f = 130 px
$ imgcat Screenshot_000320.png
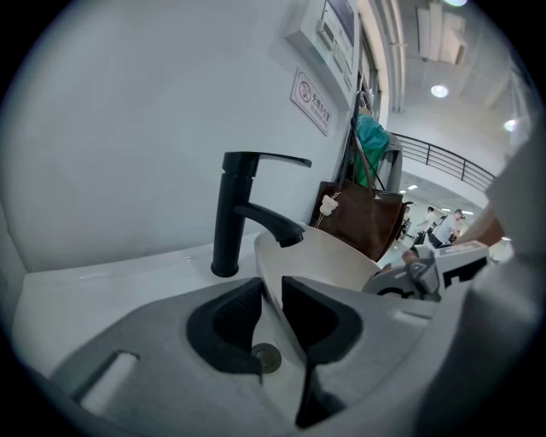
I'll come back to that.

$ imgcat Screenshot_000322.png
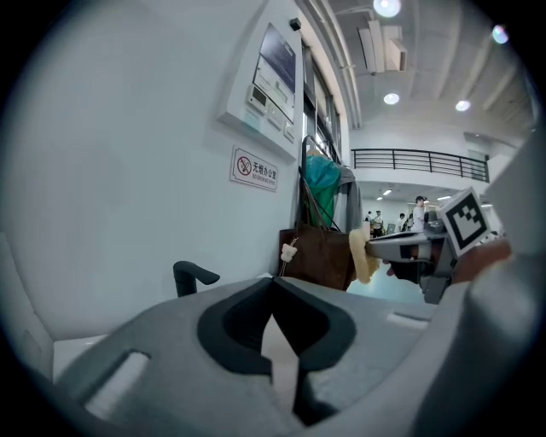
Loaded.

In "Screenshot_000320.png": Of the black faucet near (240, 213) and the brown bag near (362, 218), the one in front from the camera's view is the black faucet.
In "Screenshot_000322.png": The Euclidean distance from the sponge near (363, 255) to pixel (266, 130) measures 19 inches.
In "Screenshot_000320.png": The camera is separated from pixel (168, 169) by 6 inches.
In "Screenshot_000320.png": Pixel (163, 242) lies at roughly 7 inches from the camera.
